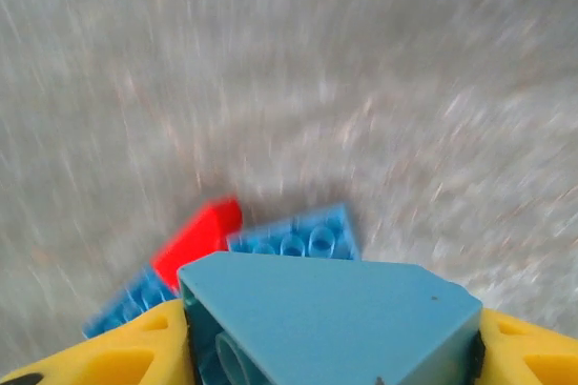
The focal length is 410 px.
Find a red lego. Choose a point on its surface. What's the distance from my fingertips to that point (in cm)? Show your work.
Where the fingertips would meet: at (340, 329), depth ≈ 9.3 cm
Red lego: at (202, 238), depth ≈ 20.7 cm
Forward = object depth - fingertip depth = 20.7 - 9.3 = 11.4 cm
Right of the fingertips ≈ -6.9 cm
Down from the fingertips ≈ -0.3 cm
Total distance = √(forward² + right² + down²) = √(11.4² + (-6.9)² + (-0.3)²) = 13.3 cm
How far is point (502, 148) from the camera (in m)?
0.211
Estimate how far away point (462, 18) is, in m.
0.209
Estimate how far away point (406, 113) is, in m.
0.217
